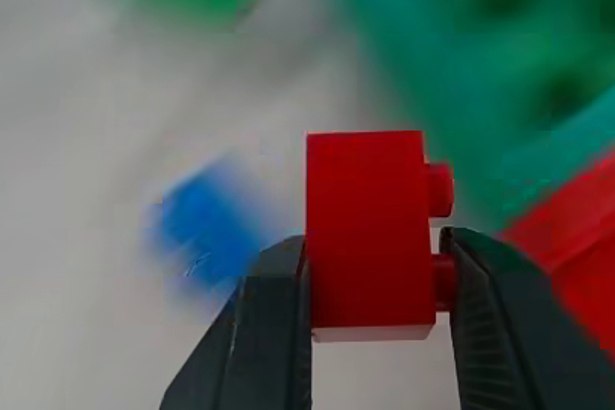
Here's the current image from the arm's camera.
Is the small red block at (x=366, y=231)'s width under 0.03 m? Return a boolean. true
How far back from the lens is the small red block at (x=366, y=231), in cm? 9.3
